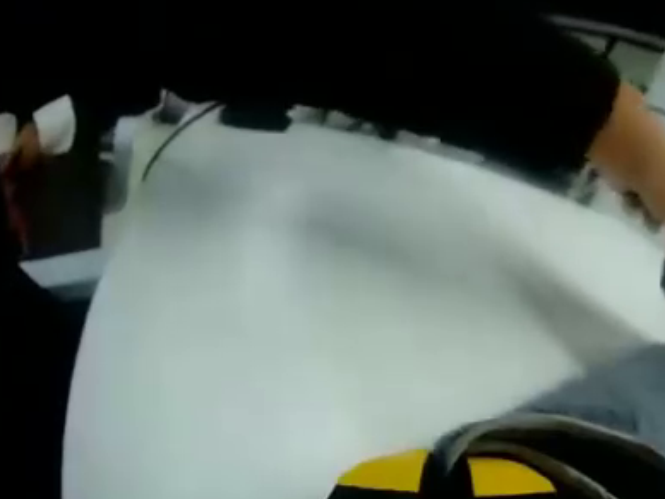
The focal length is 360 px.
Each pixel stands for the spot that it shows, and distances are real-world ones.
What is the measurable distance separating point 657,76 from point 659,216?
2891 mm

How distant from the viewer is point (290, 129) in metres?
0.49

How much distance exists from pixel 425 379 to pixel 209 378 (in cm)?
9.1

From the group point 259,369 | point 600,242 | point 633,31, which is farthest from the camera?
point 633,31

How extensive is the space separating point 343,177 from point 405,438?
0.28m

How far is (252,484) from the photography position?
0.09m

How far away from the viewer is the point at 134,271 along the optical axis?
16.6 cm

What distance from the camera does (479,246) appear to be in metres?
0.30

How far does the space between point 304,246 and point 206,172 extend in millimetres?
131

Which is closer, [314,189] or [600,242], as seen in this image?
[314,189]

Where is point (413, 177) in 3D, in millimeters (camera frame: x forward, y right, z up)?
(440, 99, 91)

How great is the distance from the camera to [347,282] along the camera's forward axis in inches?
7.93

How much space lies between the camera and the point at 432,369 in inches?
6.04

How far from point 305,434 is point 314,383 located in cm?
2.4

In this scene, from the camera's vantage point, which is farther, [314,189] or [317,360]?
[314,189]

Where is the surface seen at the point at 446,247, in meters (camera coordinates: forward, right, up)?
(0.276, 0.089, 0.002)

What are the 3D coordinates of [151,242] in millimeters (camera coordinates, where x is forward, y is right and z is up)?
(191, -105, 6)

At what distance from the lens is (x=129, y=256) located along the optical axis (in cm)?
17.5

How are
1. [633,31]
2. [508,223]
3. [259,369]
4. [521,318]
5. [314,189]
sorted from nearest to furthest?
[259,369]
[521,318]
[314,189]
[508,223]
[633,31]

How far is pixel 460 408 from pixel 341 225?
159mm

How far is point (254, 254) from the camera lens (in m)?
0.20

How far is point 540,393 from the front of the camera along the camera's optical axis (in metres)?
0.15
